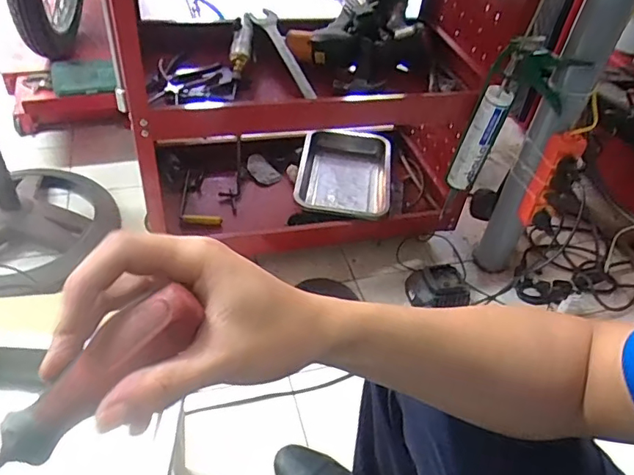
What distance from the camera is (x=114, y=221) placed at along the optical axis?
116.8 centimetres

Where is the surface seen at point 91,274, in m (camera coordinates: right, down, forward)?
(-0.100, 0.016, 0.235)

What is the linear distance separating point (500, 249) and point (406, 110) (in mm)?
428

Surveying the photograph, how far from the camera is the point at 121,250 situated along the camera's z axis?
238mm

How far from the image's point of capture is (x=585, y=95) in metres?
0.857

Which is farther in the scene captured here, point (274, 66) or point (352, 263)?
point (352, 263)

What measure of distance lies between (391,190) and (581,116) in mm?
442

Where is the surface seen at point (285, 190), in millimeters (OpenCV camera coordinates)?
(-76, -111, 1263)

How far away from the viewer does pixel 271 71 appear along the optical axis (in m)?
1.011

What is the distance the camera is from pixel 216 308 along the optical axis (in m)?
0.257

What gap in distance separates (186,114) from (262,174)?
16.49 inches

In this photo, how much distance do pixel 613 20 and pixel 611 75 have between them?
1.152 feet

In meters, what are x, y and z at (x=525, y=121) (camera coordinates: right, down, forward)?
(0.589, -0.329, 1.497)

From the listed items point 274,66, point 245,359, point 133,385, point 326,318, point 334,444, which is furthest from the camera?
point 274,66

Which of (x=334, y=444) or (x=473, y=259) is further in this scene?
(x=473, y=259)

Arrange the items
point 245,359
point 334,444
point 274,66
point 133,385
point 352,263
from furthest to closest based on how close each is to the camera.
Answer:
point 352,263 > point 274,66 > point 334,444 > point 245,359 > point 133,385

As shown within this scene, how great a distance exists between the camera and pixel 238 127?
0.871 m

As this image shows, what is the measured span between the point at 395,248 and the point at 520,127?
1.998 feet

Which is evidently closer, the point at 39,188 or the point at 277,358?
the point at 277,358

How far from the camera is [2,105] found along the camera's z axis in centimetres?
128.0

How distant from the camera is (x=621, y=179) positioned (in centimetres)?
104.9

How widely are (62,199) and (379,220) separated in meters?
0.724

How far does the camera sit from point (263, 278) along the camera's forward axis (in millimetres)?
271
